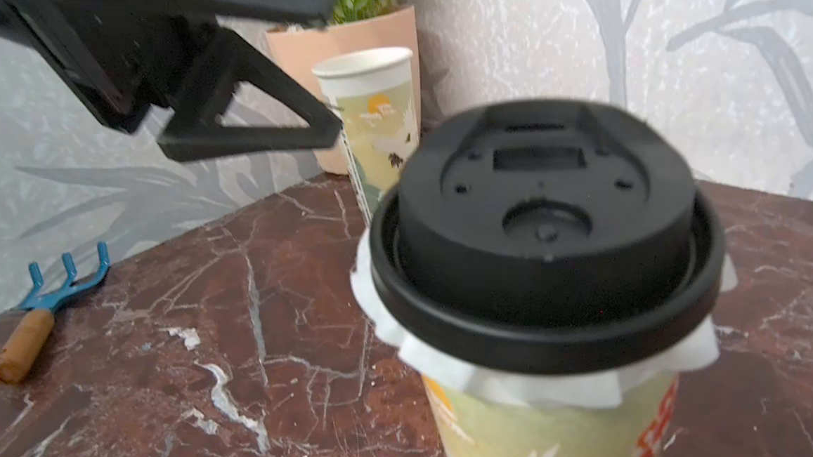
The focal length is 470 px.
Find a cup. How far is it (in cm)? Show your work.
Position in the image: (365, 81)
Edge pixels: (341, 142), (416, 116)
Apparent size = √((416 - 341)² + (142 - 116)²) = 79 px
True size ≈ 6.9 cm
Depth = focal length × true size / apparent size = 470 × 6.9 / 79 = 41.1 cm
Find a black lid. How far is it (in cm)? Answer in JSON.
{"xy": [548, 233], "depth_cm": 10.2}
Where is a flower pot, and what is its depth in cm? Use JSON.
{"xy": [299, 55], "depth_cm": 57.6}
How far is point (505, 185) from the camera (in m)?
0.115
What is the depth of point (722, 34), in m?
0.478
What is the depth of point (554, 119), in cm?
14.0
